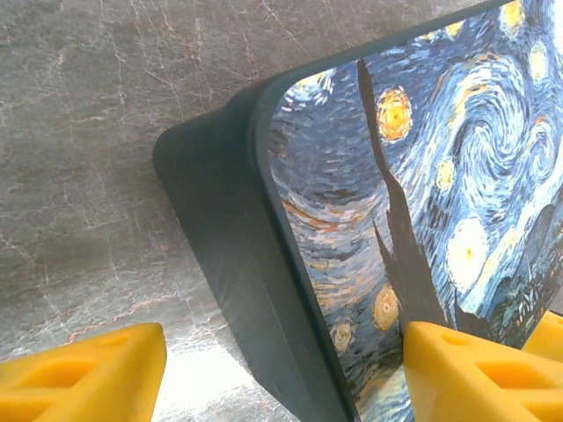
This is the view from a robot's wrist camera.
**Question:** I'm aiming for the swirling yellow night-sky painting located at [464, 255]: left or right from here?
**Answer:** right

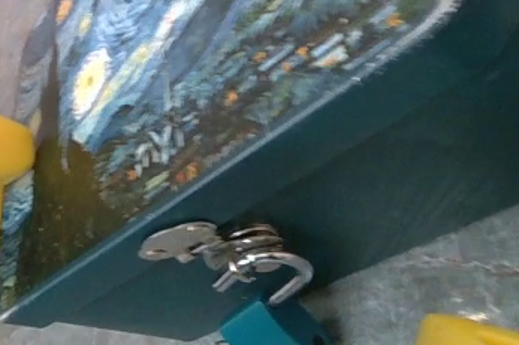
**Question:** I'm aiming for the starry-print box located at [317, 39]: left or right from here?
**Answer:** right

